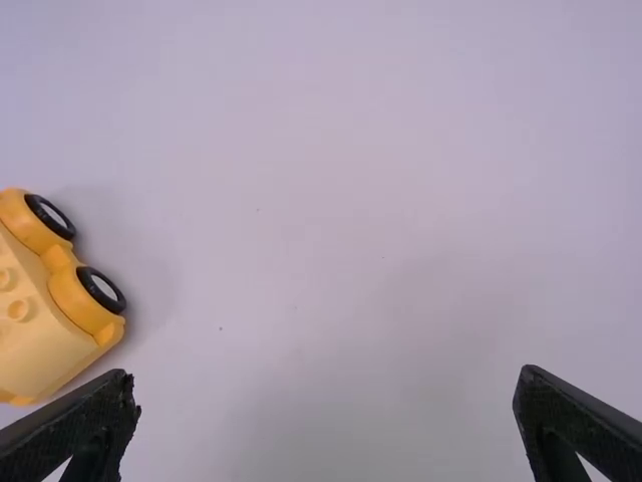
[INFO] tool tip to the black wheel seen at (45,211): 16 centimeters.
